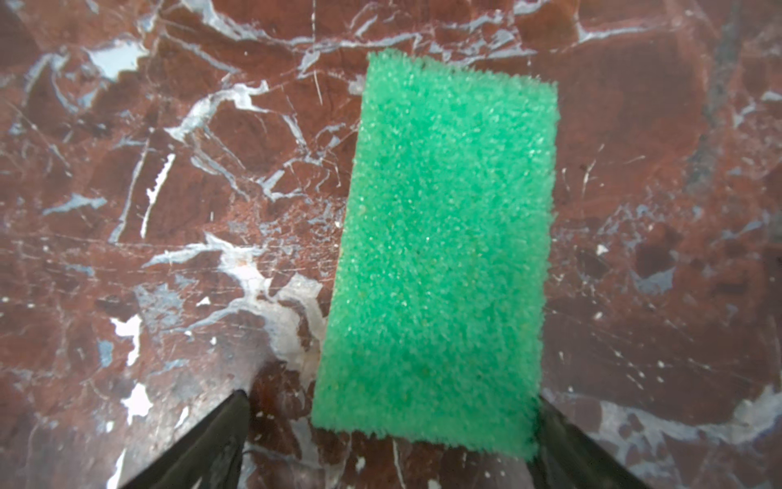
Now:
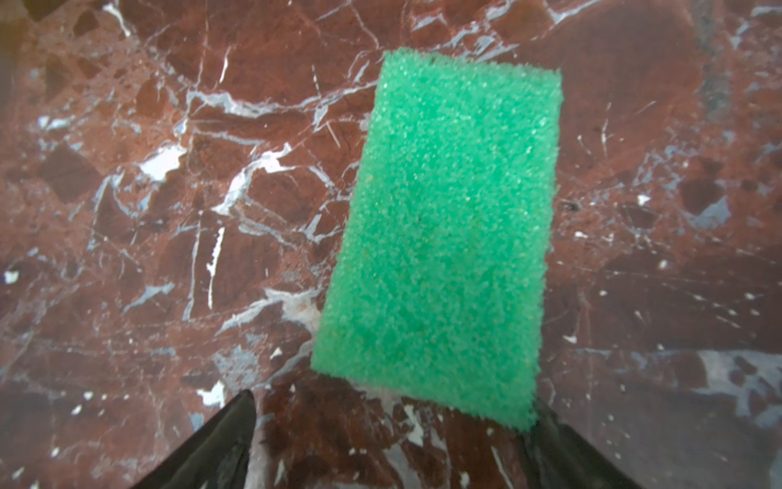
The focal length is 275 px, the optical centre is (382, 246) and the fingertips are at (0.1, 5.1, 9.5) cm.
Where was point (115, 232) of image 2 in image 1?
[46, 123]
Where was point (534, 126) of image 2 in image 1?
[531, 147]
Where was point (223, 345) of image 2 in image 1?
[149, 279]
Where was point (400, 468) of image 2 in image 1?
[303, 440]
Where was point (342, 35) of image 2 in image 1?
out of view
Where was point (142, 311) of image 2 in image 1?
[64, 220]
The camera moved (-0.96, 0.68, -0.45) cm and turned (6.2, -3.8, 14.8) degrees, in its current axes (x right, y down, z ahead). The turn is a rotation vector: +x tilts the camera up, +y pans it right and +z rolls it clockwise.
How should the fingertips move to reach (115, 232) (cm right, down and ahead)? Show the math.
Match in image 1: (46, 123)
Lens distortion: small
Without the rotation = (46, 123) rotated by (-6.2, 3.8, -14.8) degrees = (81, 242)
Shift in x = 81 − 115 = -34 px
Pixels from centre = 81 − 382 = -301 px
Depth = (focal length × move right − pixels from centre × move ahead) ÷ shift = (275 × (-0.96) − (-301) × (-0.45)) ÷ (-34) = (-264 − 135.45) ÷ (-34) = -399.45 ÷ (-34) = 11.7 cm
Right of the camera = (x − centre x) × depth ÷ focal length = (115 − 382) × 11.7 ÷ 275 = -11.4 cm
Down from the camera = (y − centre y) × depth ÷ focal length = (232 − 246) × 11.7 ÷ 275 = -0.6 cm
Offset = (right, down, depth) − fingertips = (-11.4, -0.6, 11.7) − (0.1, 5.1, 9.5) = (-11.5, -5.7, 2.2) cm
Between the fingers? no
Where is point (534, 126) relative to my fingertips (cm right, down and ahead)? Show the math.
Match in image 1: (531, 147)
Lens distortion: small, but non-square pixels can throw off triangulation
Depth ≈ 10.0 cm
Right of the camera ≈ 5.5 cm
Down from the camera ≈ -4.0 cm
Offset = (right, down, depth) − fingertips = (5.5, -4.0, 10.0) − (0.1, 5.1, 9.5) = (5.4, -9.1, 0.5) cm
Between the fingers? no
